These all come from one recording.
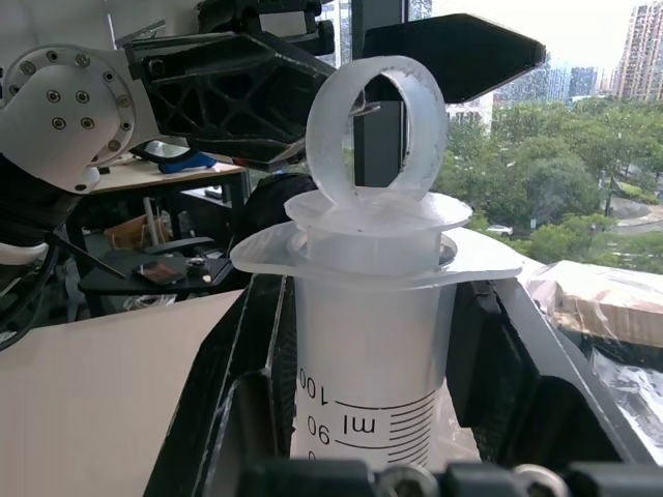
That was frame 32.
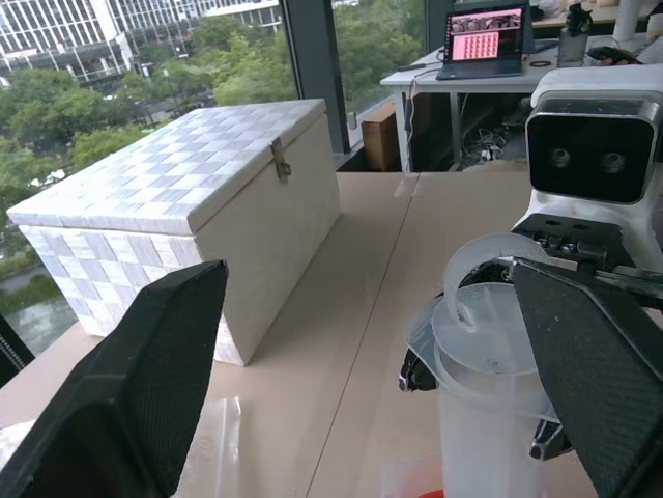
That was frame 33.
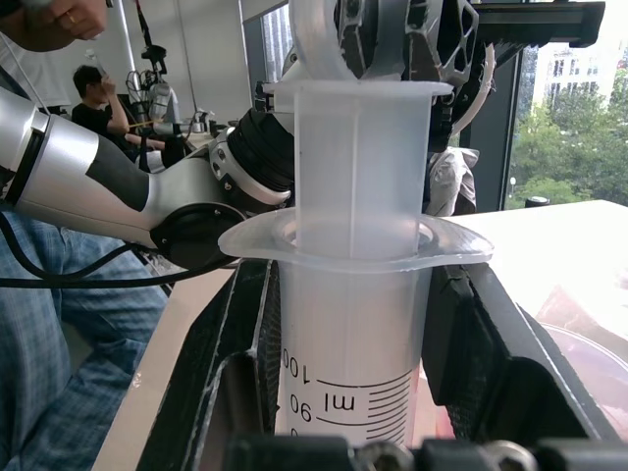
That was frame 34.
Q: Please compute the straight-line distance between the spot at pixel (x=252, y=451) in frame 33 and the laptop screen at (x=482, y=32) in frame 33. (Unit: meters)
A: Roughly 1.477 m
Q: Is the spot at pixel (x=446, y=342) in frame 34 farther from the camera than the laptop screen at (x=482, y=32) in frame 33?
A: Nope
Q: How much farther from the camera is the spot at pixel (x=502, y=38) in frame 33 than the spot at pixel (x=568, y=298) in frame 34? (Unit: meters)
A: 1.004 m
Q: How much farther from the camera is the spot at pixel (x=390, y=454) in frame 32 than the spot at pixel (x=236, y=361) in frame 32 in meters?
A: Roughly 0.024 m
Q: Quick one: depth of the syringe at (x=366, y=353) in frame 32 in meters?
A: Roughly 0.078 m
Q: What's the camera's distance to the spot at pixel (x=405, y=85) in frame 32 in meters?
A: Roughly 0.068 m
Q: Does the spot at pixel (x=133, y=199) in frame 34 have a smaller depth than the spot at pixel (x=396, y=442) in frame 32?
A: Nope
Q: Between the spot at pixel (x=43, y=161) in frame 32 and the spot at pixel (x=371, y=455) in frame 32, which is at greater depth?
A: The spot at pixel (x=43, y=161) in frame 32
